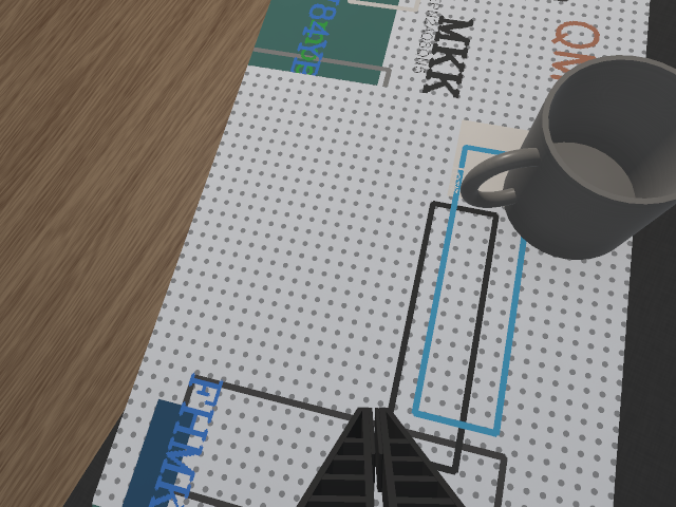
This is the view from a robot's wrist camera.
- How far back from the lens is the mug at (603, 146)? I need it in millimeters.
= 333
- How far back from the lens is point (636, 280)? I need it in millimeters.
= 315
- How far back from the lens is point (205, 278)? I need it in millimeters.
= 335
